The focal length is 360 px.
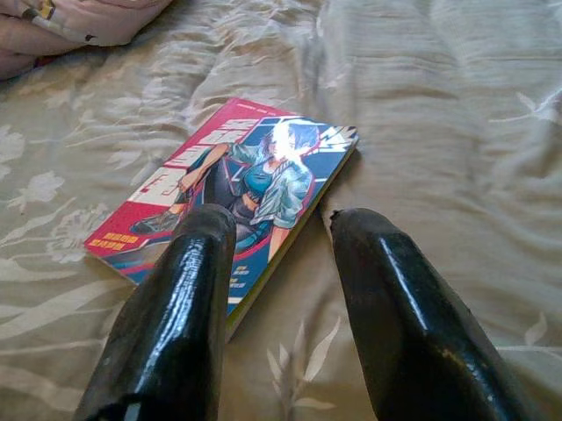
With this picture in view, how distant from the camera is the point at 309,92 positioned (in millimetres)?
362

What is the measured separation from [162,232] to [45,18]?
0.335 m

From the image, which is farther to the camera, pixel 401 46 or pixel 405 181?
pixel 401 46

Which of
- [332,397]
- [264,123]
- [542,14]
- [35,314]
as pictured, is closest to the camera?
[332,397]

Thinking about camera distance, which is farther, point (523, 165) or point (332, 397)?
point (523, 165)

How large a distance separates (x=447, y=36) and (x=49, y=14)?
1.520 ft

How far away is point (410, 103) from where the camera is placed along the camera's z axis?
337 mm

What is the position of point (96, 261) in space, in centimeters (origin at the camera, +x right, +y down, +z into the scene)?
(-14.0, 4.1, 26.9)

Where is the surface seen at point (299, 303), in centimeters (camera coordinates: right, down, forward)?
(1.4, 6.4, 23.3)

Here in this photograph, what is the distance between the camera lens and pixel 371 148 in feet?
1.004

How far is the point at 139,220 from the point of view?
10.92 inches

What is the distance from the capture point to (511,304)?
0.216 meters

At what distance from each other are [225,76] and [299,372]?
322 mm

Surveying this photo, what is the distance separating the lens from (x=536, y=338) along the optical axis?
204mm

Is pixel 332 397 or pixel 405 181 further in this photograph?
pixel 405 181

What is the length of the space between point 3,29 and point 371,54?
1.408 feet

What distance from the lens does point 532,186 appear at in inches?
10.44

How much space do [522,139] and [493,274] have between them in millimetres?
137

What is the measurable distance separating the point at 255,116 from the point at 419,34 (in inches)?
9.12

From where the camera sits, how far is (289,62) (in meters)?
0.399

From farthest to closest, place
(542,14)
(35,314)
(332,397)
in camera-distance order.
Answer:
(542,14) → (35,314) → (332,397)

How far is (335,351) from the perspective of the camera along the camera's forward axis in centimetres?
21.7

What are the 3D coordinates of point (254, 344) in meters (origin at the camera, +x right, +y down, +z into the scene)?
(-0.016, 0.087, 0.223)
